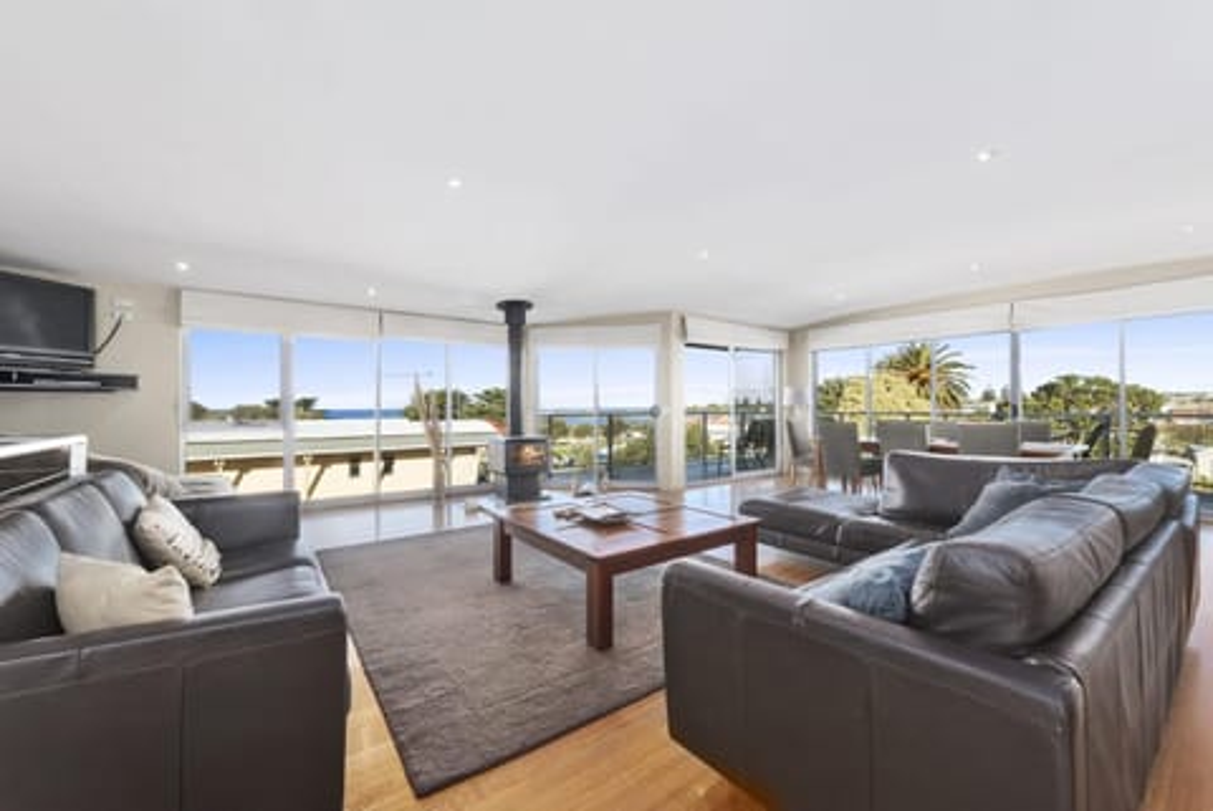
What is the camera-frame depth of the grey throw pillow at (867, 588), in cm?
125.9
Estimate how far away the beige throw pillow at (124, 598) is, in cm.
122.6
